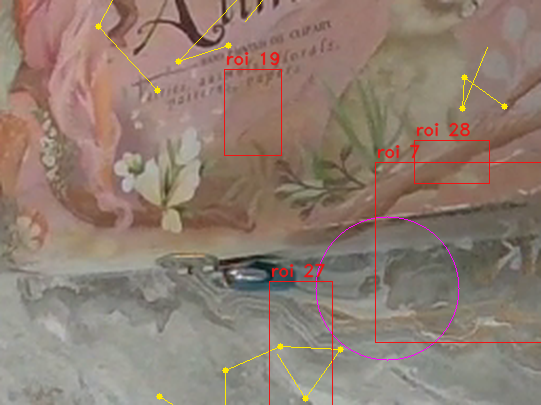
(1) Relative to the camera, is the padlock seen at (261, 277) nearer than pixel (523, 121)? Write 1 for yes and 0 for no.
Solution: 0
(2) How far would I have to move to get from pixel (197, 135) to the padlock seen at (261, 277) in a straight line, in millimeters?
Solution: About 59 mm
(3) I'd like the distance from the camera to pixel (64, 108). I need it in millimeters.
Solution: About 293 mm
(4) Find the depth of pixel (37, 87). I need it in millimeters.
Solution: About 300 mm
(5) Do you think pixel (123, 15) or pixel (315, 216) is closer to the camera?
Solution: Pixel (315, 216)
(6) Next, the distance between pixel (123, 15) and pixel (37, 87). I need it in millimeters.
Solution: About 45 mm
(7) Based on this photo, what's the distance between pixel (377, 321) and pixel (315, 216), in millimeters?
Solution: About 93 mm
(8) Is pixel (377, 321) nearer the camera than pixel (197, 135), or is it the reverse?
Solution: Pixel (197, 135)
